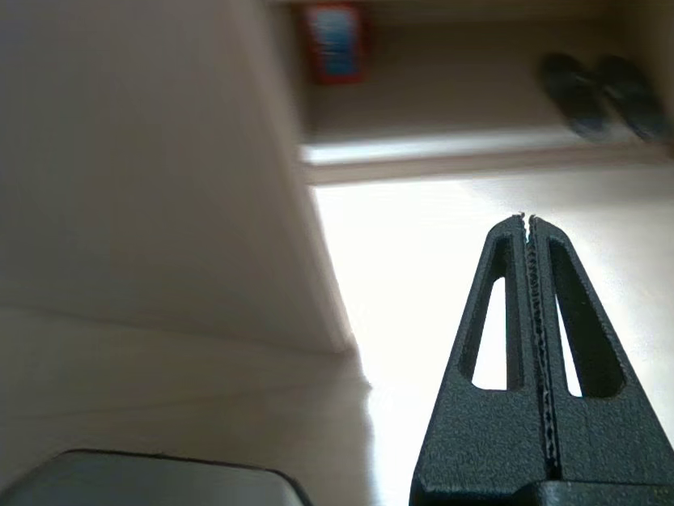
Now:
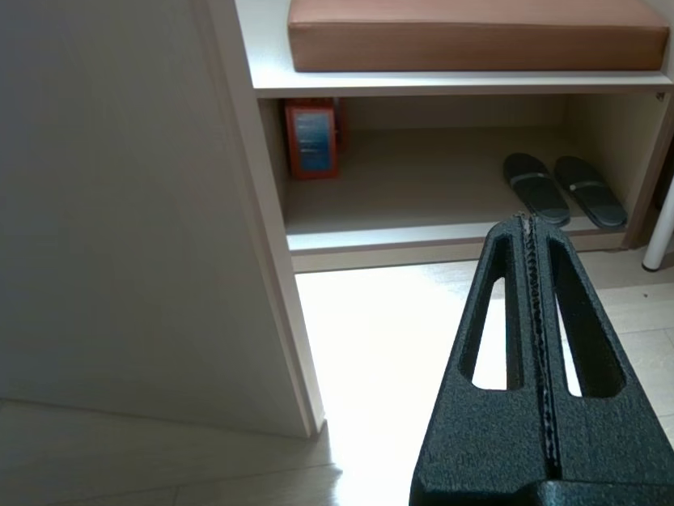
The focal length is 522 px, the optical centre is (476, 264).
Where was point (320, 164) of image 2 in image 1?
[344, 68]
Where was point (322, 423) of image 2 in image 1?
[350, 341]
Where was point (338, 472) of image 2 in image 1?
[369, 386]
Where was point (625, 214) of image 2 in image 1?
[668, 124]
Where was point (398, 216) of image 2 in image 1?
[425, 126]
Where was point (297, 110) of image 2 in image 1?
[317, 9]
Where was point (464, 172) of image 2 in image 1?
[496, 75]
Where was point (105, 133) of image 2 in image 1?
[98, 61]
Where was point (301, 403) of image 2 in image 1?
[328, 326]
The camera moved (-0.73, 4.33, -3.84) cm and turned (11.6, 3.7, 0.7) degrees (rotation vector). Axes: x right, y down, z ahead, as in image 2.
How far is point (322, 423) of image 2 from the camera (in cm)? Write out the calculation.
Match in image 1: (350, 341)
Lens distortion: small
With the camera's turn undone = (350, 341) rotated by (-11.6, -3.7, -0.7) degrees = (307, 458)
Disparity in y = 458 − 423 = 35 px
Pixels from centre = 458 − 264 = 194 px
Depth = (focal length × move down − pixels from centre × move ahead) ÷ disparity = (522 × 4.33 − 194 × (-3.84)) ÷ 35 = (2260.26 − (-744.96)) ÷ 35 = 3005.22 ÷ 35 = 85.9 cm
